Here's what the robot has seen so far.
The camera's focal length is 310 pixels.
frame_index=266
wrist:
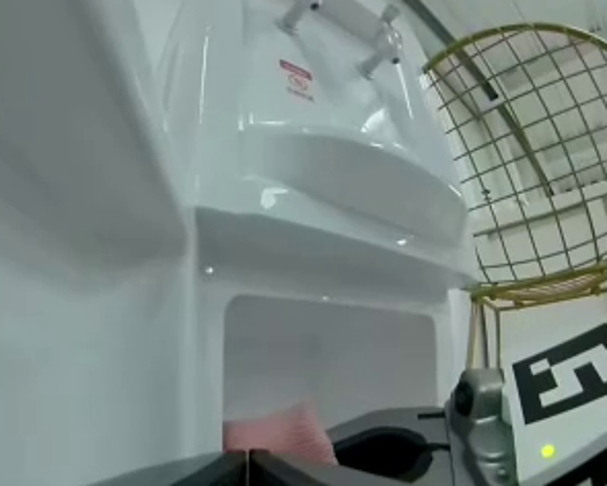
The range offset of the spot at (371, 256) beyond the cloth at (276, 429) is 8.1 centimeters.
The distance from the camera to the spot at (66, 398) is 7.2 centimeters.
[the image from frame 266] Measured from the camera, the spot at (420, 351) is 30.8 centimeters away.
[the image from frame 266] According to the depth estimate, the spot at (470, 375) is 14.6 centimeters from the camera.
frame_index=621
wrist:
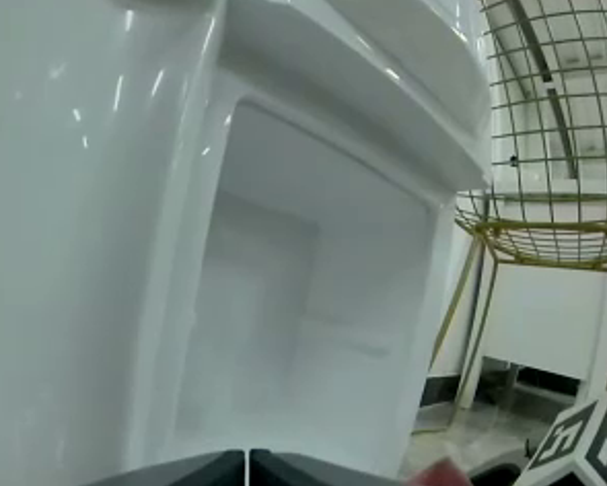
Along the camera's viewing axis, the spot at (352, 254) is 38.1 centimeters out.
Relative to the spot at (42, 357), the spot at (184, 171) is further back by 5.4 centimeters.
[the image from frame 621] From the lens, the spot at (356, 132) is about 24.3 centimeters away.
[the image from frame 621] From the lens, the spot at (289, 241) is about 39.8 centimeters away.
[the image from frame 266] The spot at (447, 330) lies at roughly 31.5 centimeters from the camera.
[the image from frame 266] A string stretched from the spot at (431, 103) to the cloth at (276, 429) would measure 43.0 centimeters.
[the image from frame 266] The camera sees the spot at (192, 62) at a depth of 18.0 centimeters.
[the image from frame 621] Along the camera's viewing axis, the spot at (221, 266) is 34.0 centimeters out.
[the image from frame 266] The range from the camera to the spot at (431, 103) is 40.9 centimeters.
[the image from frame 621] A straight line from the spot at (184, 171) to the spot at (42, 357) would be 9.4 centimeters long.
